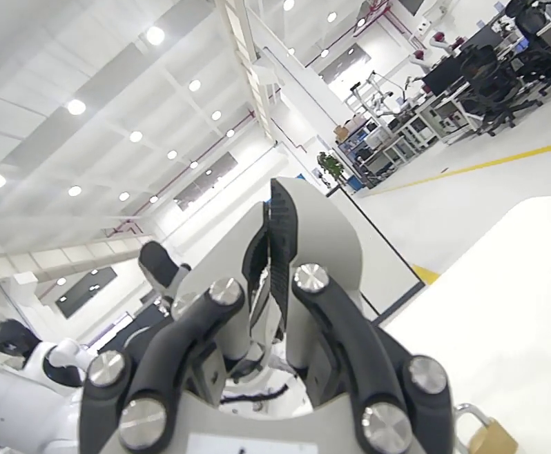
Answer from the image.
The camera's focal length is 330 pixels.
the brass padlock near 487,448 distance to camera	0.9 feet
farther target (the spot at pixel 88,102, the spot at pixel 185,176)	the spot at pixel 185,176
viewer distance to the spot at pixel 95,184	19.6 feet
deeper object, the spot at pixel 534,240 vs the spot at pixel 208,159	the spot at pixel 208,159
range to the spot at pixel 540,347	1.1 feet
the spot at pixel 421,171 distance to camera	16.6 feet
